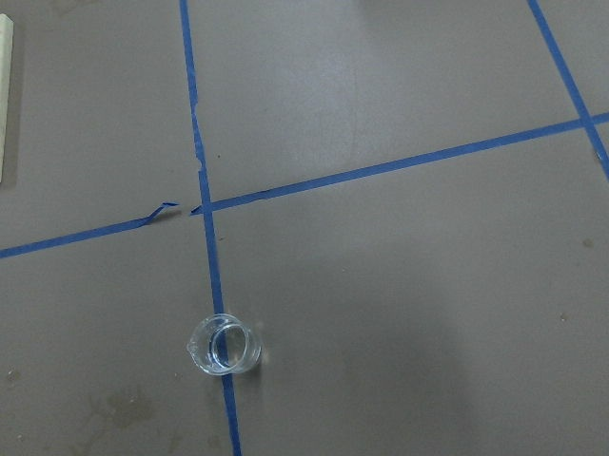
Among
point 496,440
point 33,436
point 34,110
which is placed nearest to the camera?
point 496,440

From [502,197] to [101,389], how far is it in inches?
17.05

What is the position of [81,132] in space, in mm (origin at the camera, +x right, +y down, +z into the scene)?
(-263, -110, 516)

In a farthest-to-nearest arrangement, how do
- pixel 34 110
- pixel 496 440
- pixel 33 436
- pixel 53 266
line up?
pixel 34 110 → pixel 53 266 → pixel 33 436 → pixel 496 440

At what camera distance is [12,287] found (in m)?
0.466

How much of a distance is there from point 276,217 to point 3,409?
32.8 centimetres

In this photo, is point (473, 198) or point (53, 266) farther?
point (53, 266)

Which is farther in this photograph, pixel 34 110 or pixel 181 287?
pixel 34 110

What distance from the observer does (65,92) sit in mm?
535

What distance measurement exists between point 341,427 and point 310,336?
0.270ft

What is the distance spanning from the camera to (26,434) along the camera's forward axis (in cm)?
41.8

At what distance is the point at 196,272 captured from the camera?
17.62 inches

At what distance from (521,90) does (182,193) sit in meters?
0.379

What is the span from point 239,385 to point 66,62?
44.9 centimetres

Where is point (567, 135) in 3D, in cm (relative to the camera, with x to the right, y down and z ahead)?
(26.5, -9.3, 44.5)

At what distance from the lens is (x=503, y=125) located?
456 millimetres

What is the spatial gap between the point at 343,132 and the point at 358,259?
142 millimetres

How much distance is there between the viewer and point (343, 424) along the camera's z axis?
0.389 meters

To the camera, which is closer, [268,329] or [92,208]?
[268,329]

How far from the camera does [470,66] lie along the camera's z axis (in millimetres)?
481

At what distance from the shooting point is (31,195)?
0.498 m

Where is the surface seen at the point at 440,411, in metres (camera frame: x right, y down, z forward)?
(0.117, 0.162, 0.383)

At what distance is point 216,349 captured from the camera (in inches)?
16.54
